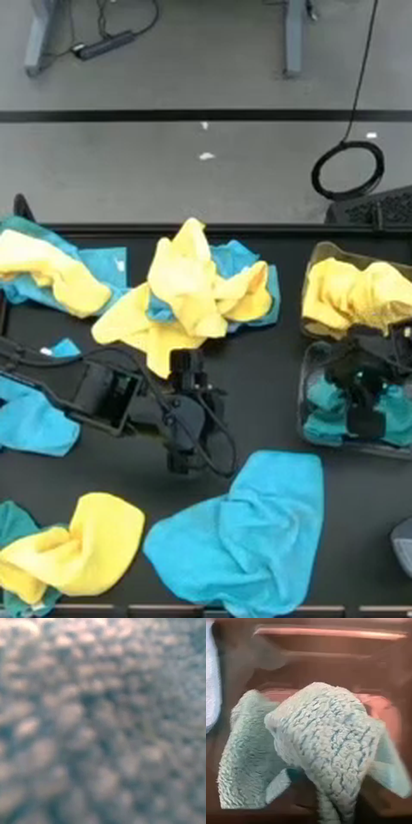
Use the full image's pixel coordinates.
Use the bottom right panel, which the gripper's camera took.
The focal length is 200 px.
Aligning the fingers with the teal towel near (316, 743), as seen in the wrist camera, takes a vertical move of two centimetres up.
